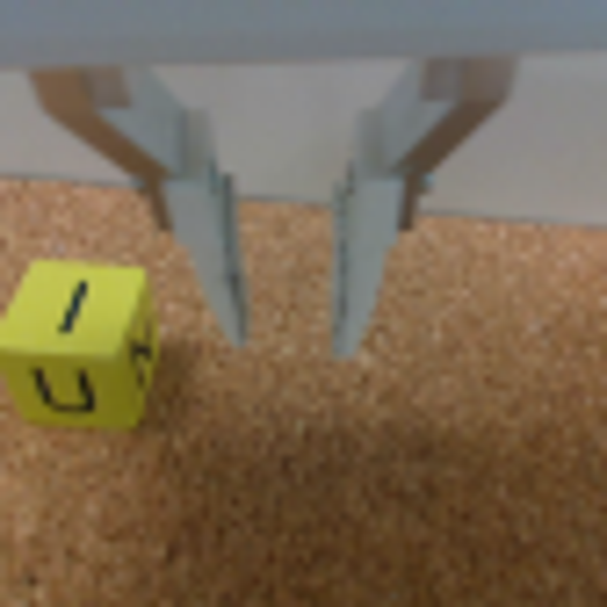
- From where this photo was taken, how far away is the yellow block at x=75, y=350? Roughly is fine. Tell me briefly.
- Approximately 20 centimeters.
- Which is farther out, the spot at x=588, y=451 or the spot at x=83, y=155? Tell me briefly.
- The spot at x=83, y=155 is the more distant one.
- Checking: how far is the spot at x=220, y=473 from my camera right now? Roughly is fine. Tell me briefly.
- 22 centimeters.
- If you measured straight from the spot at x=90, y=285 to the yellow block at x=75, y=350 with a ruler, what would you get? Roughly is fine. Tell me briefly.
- The distance is about 2 centimeters.
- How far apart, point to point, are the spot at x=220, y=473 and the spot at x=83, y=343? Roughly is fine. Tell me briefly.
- Around 5 centimeters.
